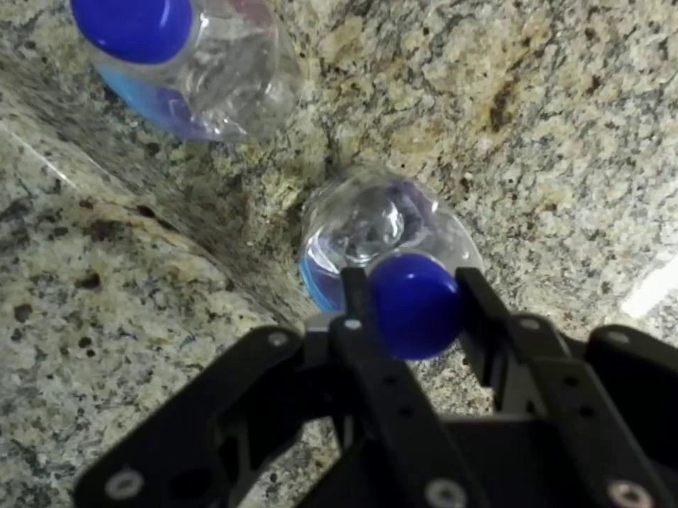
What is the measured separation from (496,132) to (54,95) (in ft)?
0.866

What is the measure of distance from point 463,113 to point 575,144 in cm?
7.0

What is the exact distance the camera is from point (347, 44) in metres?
0.310

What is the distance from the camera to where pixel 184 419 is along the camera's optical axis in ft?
0.308

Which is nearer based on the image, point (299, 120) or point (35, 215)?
point (35, 215)

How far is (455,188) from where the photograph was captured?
0.326 m

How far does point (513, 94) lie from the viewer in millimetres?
314

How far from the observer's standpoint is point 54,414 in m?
0.237

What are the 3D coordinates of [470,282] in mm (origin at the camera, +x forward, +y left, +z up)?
(164, -41, -9)

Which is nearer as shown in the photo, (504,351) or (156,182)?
(504,351)

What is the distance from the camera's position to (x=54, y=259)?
221 millimetres

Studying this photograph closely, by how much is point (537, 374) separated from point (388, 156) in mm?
234

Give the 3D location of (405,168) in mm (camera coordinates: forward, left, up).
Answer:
(324, -41, 53)

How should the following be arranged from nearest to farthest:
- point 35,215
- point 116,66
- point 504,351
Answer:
point 504,351 < point 116,66 < point 35,215

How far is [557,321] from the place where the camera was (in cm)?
34.2

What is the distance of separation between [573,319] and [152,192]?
272 millimetres

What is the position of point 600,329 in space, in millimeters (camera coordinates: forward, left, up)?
(128, -63, -18)

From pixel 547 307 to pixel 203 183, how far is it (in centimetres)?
23.6

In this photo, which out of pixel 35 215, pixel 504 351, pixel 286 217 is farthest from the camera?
pixel 286 217

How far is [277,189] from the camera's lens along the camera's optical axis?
1.079 ft

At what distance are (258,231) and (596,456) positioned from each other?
0.277 m

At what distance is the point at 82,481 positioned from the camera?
0.079 metres

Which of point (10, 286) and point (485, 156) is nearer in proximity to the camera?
point (10, 286)
